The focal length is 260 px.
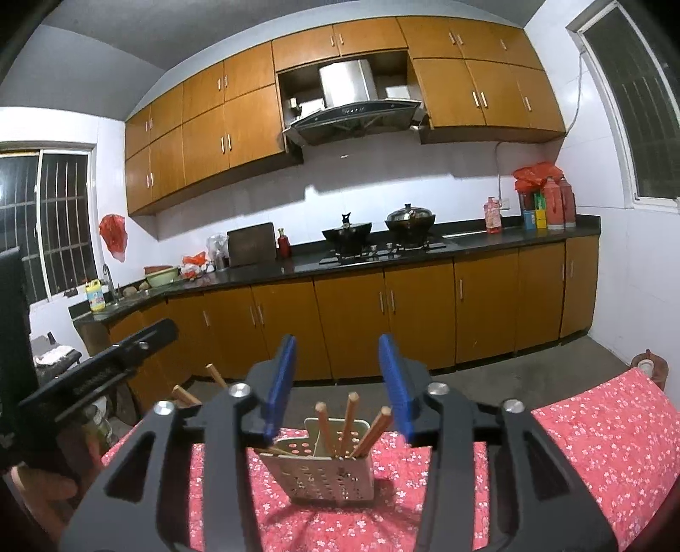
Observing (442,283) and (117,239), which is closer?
(442,283)

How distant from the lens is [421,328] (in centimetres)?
137.7

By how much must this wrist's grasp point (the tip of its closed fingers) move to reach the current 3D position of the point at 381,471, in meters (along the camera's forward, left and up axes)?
(0.191, -0.064, -0.267)

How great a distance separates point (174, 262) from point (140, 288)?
1.527 ft

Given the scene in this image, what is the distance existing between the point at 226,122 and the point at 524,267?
2.094 m

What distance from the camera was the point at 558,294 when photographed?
1.199 metres

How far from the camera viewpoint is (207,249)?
6.817 feet

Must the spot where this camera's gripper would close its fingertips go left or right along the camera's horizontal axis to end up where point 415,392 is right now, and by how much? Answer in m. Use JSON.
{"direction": "right", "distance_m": 0.024}

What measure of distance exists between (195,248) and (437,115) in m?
2.183

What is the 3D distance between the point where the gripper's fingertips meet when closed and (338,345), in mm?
1385

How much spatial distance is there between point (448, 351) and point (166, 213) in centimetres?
263.8

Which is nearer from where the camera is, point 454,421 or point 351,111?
point 454,421

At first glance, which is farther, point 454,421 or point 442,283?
point 442,283

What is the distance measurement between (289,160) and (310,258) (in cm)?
70.7

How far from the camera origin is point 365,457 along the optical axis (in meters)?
0.221

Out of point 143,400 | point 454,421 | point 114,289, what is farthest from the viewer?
point 114,289

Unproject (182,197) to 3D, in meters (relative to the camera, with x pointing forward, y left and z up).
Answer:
(1.844, 1.324, 0.673)

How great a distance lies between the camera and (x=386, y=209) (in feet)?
5.904

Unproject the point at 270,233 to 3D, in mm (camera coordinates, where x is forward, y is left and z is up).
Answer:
(1927, 519, 333)

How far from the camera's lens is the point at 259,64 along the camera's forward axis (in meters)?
1.310

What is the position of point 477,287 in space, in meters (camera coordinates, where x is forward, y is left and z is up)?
(1.280, -0.755, -0.056)

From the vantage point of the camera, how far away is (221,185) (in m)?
1.884

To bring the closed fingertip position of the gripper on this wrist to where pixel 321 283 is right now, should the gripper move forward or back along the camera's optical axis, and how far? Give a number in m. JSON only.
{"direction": "forward", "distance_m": 1.263}

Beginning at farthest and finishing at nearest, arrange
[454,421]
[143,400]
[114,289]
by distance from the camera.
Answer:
[114,289], [143,400], [454,421]

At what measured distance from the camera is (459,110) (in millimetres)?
1246

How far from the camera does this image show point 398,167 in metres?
1.724

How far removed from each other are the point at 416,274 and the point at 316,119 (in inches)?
41.24
